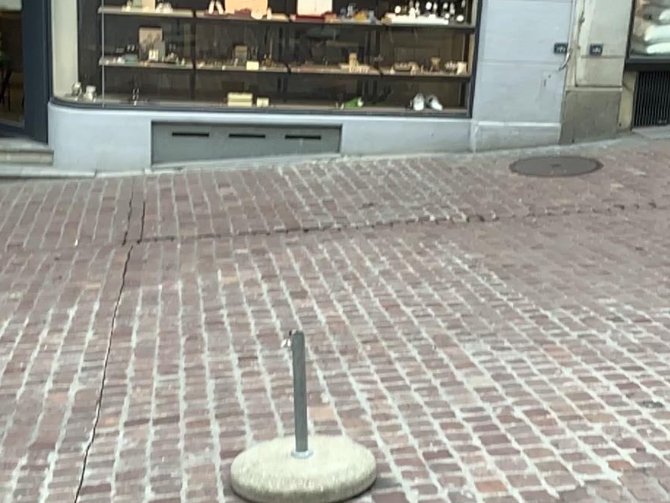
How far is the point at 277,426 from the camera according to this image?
426 cm

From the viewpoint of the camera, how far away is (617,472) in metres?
3.78

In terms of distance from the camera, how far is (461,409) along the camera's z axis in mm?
4363

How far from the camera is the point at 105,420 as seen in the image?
4.43 meters
